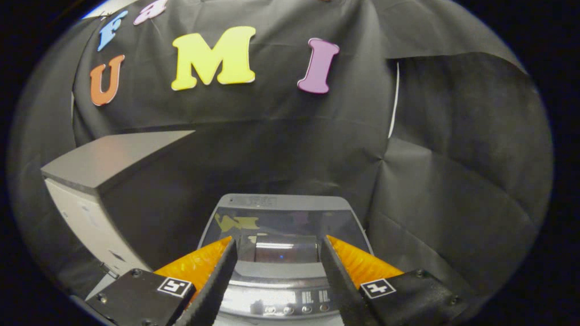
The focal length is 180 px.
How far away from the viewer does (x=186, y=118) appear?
0.607m

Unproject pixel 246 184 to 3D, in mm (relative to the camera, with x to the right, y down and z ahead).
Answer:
(-191, 106, 790)

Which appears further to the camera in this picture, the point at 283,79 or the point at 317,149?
the point at 317,149

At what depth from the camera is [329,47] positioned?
555mm

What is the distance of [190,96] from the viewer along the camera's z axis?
0.568 m

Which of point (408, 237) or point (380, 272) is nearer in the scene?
point (380, 272)

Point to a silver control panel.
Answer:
[283, 302]

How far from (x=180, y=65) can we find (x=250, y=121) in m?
0.387

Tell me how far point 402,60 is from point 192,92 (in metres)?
0.844

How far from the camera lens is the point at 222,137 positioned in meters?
0.673

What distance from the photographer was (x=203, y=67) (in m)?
0.514

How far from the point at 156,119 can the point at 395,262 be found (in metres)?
1.195

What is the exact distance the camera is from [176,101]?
0.565 m

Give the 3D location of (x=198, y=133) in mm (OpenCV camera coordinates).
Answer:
(-357, -133, 647)

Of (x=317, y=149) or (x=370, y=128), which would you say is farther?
(x=317, y=149)

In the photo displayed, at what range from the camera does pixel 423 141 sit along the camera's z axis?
538 mm

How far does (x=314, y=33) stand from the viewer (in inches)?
20.62

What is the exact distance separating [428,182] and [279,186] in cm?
62.9
